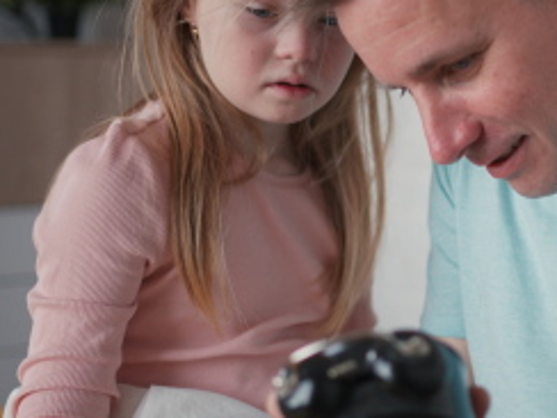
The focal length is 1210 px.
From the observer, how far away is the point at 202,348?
4.38 feet

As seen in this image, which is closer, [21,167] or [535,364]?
[535,364]

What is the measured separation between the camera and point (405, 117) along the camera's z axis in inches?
108

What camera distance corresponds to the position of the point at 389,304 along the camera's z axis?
279cm

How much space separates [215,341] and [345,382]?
0.63 meters

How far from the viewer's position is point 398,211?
275 centimetres

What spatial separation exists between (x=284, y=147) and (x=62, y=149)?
1.92 metres

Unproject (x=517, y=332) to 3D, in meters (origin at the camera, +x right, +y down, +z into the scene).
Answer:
(0.23, 0.12, 1.14)

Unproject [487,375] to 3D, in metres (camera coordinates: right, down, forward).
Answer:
(0.21, 0.17, 1.21)

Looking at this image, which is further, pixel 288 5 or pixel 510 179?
pixel 288 5

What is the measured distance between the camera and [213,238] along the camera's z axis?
1295 millimetres

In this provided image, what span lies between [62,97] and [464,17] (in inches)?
95.8

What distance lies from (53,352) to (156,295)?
16 centimetres

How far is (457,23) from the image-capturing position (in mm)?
957

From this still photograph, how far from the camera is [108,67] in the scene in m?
3.26

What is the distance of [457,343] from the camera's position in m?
1.32

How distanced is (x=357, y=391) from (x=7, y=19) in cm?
303

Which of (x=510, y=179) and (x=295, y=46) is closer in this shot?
(x=510, y=179)

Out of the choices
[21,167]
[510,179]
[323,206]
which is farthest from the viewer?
[21,167]

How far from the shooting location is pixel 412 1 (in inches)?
38.0

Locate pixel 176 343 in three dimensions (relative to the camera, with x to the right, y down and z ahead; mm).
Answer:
(-109, 146, 1338)

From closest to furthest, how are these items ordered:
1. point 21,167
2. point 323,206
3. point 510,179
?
point 510,179 → point 323,206 → point 21,167

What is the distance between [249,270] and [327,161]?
191mm
